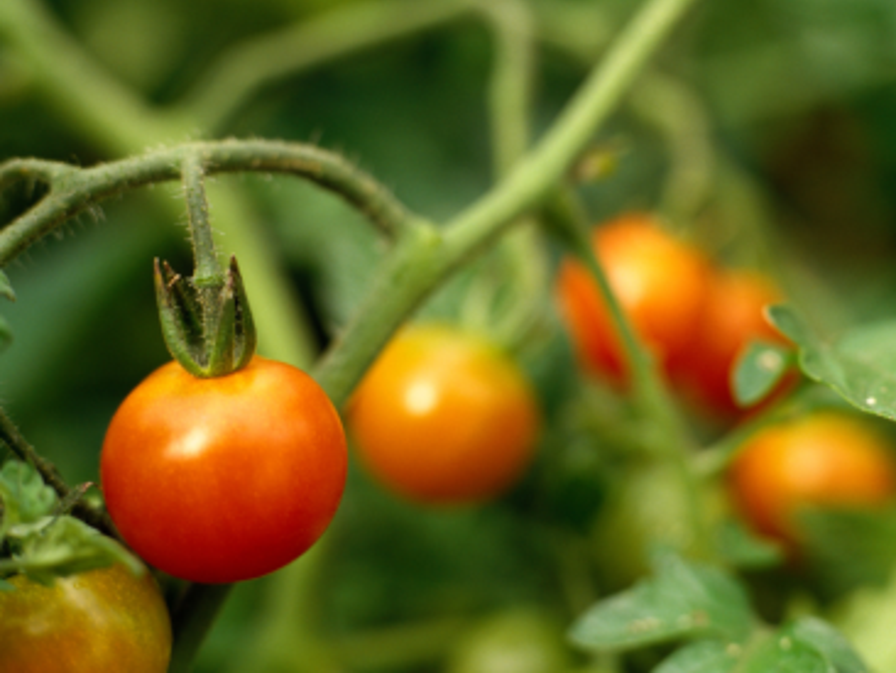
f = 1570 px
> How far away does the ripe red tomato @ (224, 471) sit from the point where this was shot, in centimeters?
about 17 centimeters
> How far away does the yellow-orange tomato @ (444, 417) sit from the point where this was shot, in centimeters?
about 25 centimeters
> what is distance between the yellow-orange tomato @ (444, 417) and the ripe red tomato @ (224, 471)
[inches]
about 3 inches
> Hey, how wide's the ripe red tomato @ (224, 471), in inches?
about 1 inch
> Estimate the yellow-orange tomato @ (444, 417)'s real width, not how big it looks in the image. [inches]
about 1 inch
